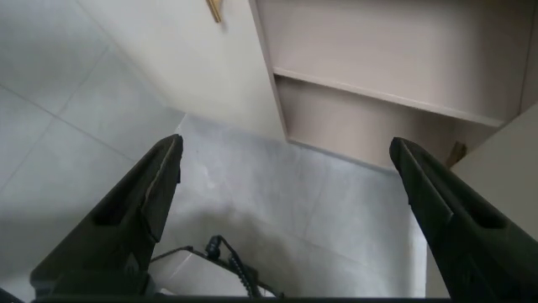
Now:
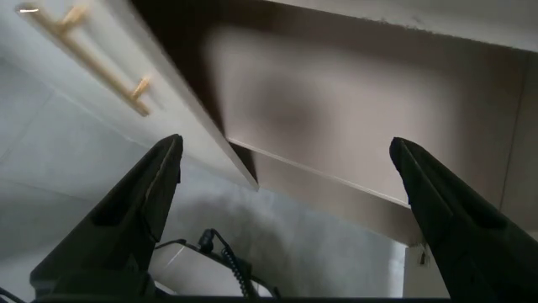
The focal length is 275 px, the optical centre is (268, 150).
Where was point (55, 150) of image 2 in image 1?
[107, 108]
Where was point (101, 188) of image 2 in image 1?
[139, 153]
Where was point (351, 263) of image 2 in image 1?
[375, 214]
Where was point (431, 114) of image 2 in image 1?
[449, 48]
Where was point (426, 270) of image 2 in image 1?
hidden
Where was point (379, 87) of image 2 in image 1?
[402, 31]
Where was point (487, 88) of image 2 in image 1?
[496, 25]
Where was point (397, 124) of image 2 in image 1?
[420, 58]
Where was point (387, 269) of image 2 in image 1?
[410, 217]
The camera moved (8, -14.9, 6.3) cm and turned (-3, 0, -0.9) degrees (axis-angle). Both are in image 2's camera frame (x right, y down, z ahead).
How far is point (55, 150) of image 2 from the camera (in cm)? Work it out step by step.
In image 1: (107, 108)
Lens distortion: small
With the camera's turn undone = (107, 108) rotated by (3, 0, 0.9) degrees = (106, 91)
Parallax in y = 91 − 150 = -59 px
Pixels from centre = 91 − 150 = -59 px
Depth = (focal length × move down − pixels from centre × move ahead) / parallax = (275 × (-14.9) − (-59) × 6.3) / (-59) = (-4097.5 − (-371.7)) / (-59) = -3725.8 / (-59) = 63.1 cm
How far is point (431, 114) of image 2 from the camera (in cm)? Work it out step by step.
In image 1: (449, 48)
Lens distortion: small
With the camera's turn undone = (449, 48) rotated by (3, 0, 0.9) degrees = (455, 34)
Parallax in y = 34 − 114 = -80 px
Pixels from centre = 34 − 150 = -116 px
Depth = (focal length × move down − pixels from centre × move ahead) / parallax = (275 × (-14.9) − (-116) × 6.3) / (-80) = (-4097.5 − (-730.8)) / (-80) = -3366.7 / (-80) = 42.1 cm
